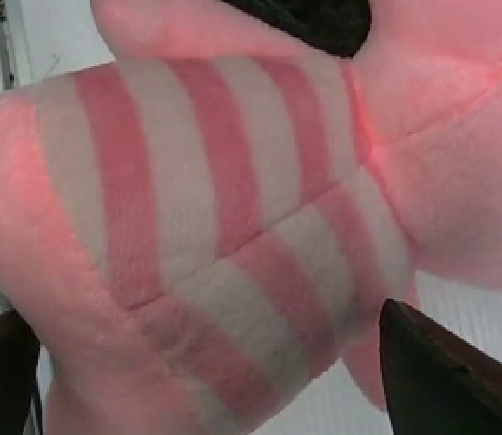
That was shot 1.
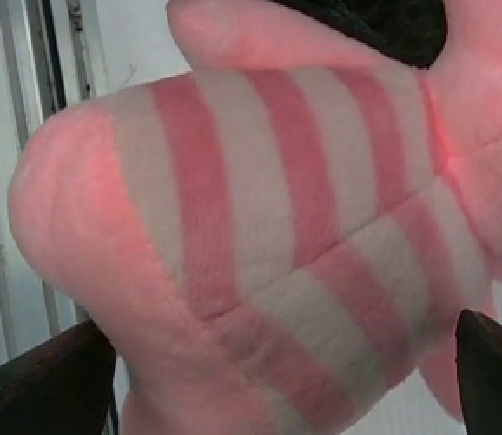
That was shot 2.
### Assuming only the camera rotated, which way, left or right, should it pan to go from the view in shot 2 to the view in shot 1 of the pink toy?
right

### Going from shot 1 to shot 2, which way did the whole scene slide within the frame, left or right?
right

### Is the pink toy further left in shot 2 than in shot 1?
no

